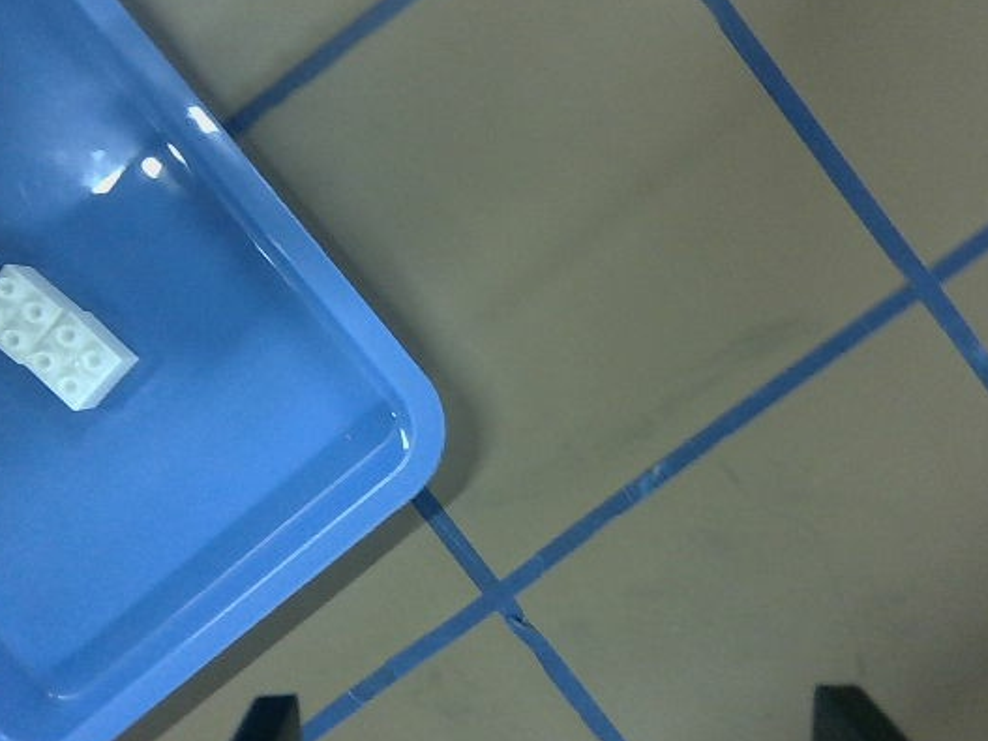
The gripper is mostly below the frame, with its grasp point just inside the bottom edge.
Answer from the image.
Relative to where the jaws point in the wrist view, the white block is 6.9 cm up.
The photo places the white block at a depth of 37.9 cm.
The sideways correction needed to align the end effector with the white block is 21.4 cm left.
